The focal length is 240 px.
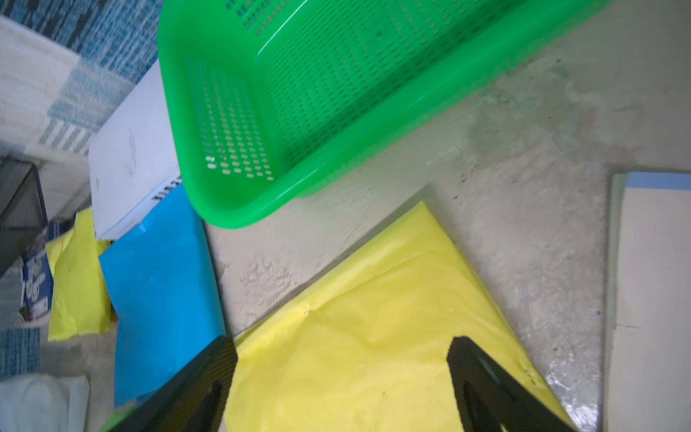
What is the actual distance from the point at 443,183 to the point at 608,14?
149 mm

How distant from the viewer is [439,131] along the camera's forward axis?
21.1 cm

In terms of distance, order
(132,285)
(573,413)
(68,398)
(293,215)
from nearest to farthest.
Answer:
(573,413), (293,215), (132,285), (68,398)

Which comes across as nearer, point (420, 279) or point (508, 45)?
point (508, 45)

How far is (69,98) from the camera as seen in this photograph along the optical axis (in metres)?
0.38

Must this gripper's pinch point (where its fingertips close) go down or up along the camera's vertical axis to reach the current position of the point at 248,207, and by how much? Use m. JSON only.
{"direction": "up", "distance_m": 0.055}

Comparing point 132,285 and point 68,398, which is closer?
point 132,285

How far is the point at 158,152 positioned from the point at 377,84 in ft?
1.01

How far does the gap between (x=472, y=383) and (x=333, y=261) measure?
0.573 ft

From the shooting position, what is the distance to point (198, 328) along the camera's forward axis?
29.3 centimetres

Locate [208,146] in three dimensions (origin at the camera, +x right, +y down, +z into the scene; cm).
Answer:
(-12.1, -5.8, 22.0)

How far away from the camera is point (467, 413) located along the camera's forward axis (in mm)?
83

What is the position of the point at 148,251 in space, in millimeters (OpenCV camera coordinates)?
(-284, 50, 356)

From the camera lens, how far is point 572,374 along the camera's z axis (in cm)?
15.9

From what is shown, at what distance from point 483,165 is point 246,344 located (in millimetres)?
289

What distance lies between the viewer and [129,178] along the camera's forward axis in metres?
0.37

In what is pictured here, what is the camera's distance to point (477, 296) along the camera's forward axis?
0.17m

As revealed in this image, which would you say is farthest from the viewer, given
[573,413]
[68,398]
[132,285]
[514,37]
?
[68,398]

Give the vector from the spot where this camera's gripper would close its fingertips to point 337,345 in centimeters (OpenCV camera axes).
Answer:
(-0.5, 6.2, 12.7)

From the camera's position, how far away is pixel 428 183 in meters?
0.21

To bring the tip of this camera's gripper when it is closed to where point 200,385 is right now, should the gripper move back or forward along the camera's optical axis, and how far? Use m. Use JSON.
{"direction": "back", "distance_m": 0.021}

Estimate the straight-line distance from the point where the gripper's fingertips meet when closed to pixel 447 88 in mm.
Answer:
125

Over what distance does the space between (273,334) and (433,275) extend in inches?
6.90

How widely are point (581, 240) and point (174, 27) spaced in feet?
1.27

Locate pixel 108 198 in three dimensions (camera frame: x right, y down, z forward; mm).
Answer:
(-375, -23, 390)

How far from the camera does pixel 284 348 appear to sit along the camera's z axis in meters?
0.25
